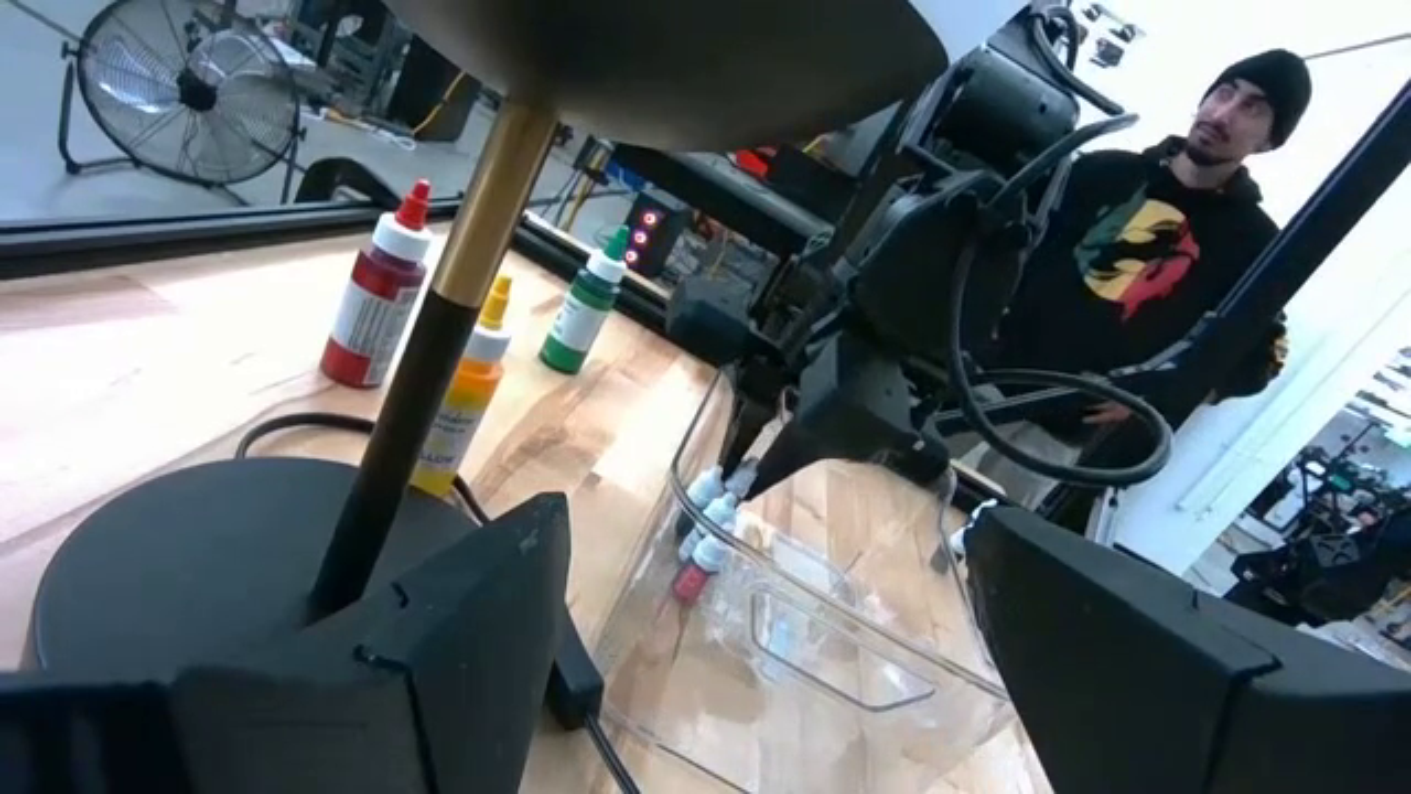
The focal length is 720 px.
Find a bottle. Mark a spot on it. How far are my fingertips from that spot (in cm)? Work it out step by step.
Where the fingertips would meet: at (777, 530), depth ≈ 11.0 cm
Bottle: at (389, 272), depth ≈ 39.2 cm
Ahead = object depth - fingertip depth = 39.2 - 11.0 = 28.2 cm
Right of the fingertips ≈ -18.8 cm
Down from the fingertips ≈ -9.2 cm
Total distance = sqrt(ahead^2 + right^2 + down^2) = sqrt(28.2^2 + (-18.8)^2 + (-9.2)^2) = 35.1 cm
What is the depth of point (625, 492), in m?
0.47
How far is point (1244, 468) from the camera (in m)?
2.45
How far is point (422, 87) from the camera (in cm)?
306.5
